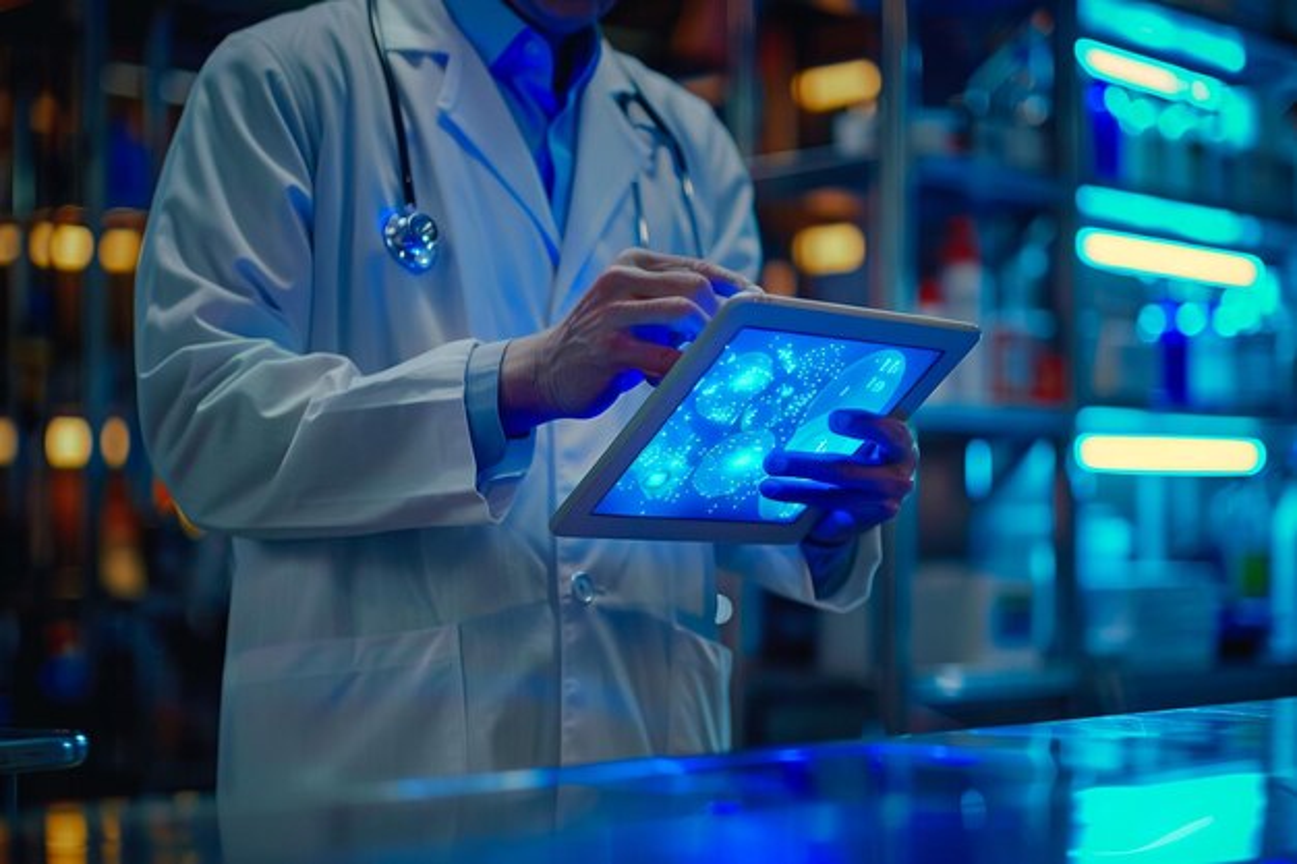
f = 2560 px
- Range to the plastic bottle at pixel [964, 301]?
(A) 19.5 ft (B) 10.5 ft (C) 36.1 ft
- (B) 10.5 ft
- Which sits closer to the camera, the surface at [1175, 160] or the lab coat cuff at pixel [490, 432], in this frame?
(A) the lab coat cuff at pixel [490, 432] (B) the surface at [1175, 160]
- (A) the lab coat cuff at pixel [490, 432]
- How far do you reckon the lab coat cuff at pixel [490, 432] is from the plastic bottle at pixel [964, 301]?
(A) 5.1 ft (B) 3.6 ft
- (A) 5.1 ft
